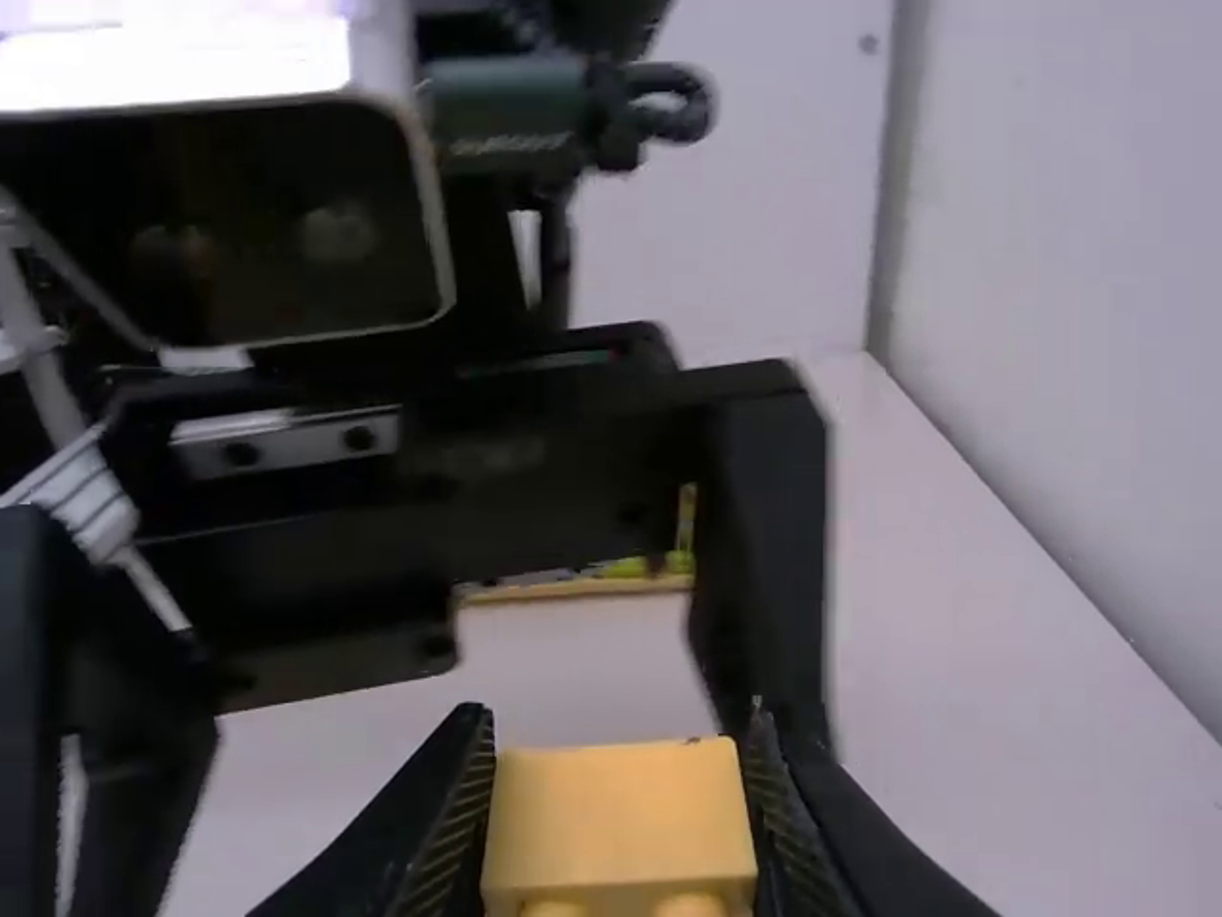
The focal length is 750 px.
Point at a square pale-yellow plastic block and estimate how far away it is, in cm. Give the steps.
Position in the image: (613, 830)
Opposite edges: (489, 827), (749, 827)
Apparent size = 749 - 489 = 260 px
Physical size ≈ 3.0 cm
Depth = focal length * physical size / apparent size = 750 * 3.0 / 260 = 8.7 cm
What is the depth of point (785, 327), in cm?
84.4
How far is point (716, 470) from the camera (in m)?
0.124
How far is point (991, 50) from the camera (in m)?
0.584
